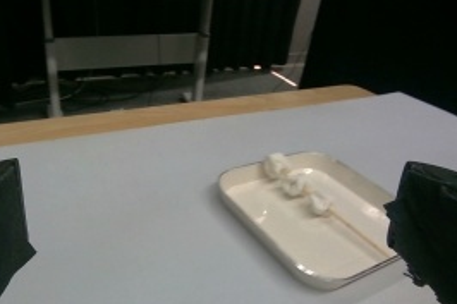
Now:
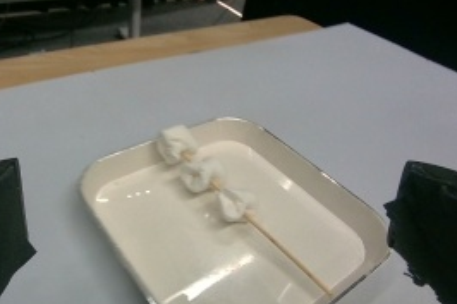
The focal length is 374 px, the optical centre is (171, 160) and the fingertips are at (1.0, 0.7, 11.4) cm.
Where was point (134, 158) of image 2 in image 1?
[248, 173]
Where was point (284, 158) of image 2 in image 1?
[352, 181]
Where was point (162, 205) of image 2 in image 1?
[269, 203]
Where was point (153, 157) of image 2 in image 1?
[260, 173]
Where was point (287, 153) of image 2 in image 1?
[355, 177]
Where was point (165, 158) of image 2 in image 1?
[269, 174]
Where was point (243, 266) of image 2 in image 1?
[328, 240]
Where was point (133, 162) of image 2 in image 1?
[247, 175]
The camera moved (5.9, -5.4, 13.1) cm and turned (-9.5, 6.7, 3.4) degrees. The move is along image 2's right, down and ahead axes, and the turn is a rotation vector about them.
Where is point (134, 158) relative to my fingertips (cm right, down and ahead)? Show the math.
In image 1: (248, 173)
Lens distortion: small
Corrected for the turn = (248, 173) rotated by (9.5, -6.7, -3.4) degrees = (202, 108)
Parallax in x = 202 - 134 = 68 px
Pixels from centre = 202 - 171 = 31 px
Depth = (focal length * move right - pixels from centre * move ahead) / parallax = (374 * 5.9 - 31 * 13.1) / 68 = (2206.6 - 406.1) / 68 = 1800.5 / 68 = 26.5 cm
Right of the camera = (x - centre x) * depth / focal length = (134 - 171) * 26.5 / 374 = -2.6 cm
Down from the camera = (y - centre y) * depth / focal length = (158 - 160) * 26.5 / 374 = -0.1 cm
Offset = (right, down, depth) - fingertips = (-2.6, -0.1, 26.5) - (1.0, 0.7, 11.4) = (-3.6, -0.8, 15.1) cm
Would the fingertips close on that exact spot? no
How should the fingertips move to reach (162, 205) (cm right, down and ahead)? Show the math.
In image 1: (269, 203)
Lens distortion: small
Corrected for the turn = (269, 203) rotated by (9.5, -6.7, -3.4) degrees = (224, 136)
Parallax in y = 136 - 205 = -69 px
Pixels from centre = 136 - 160 = -24 px
Depth = (focal length * move down - pixels from centre * move ahead) / parallax = (374 * (-5.4) - (-24) * 13.1) / (-69) = (-2019.6 - (-314.4)) / (-69) = -1705.2 / (-69) = 24.7 cm
Right of the camera = (x - centre x) * depth / focal length = (162 - 171) * 24.7 / 374 = -0.6 cm
Down from the camera = (y - centre y) * depth / focal length = (205 - 160) * 24.7 / 374 = 3.0 cm
Offset = (right, down, depth) - fingertips = (-0.6, 3.0, 24.7) - (1.0, 0.7, 11.4) = (-1.6, 2.3, 13.3) cm
Would the fingertips close on that exact spot? no
